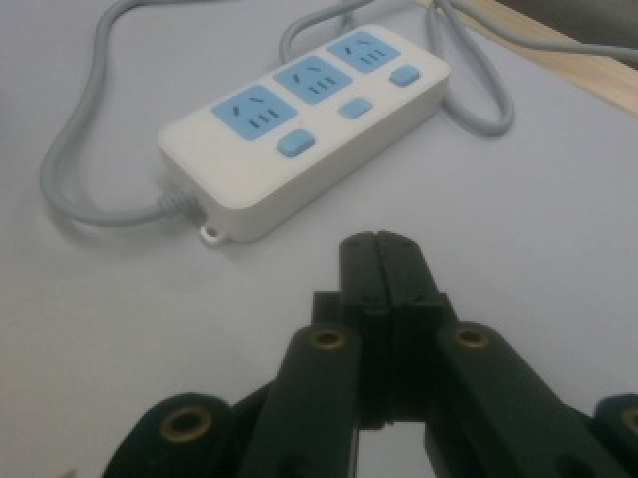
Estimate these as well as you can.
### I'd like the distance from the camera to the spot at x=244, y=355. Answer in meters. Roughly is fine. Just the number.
0.19

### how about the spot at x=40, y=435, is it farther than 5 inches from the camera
yes

